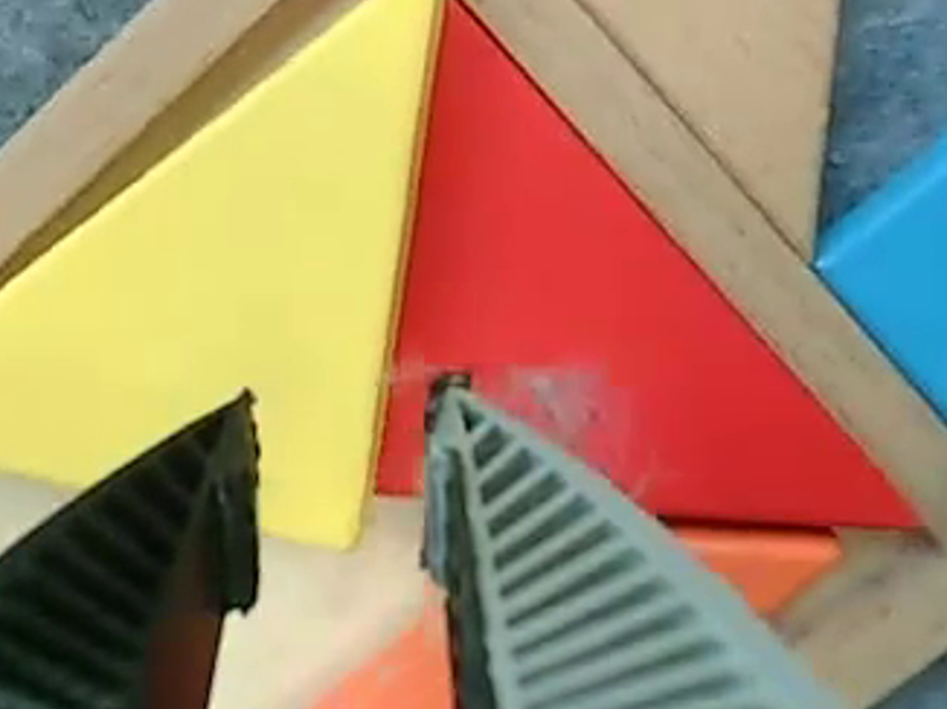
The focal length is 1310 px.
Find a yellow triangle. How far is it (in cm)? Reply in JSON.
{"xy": [245, 268], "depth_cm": 15.4}
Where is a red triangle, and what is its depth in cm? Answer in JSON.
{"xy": [547, 289], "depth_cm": 15.2}
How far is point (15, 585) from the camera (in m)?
0.101
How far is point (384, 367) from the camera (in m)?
0.153
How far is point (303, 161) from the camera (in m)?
0.151
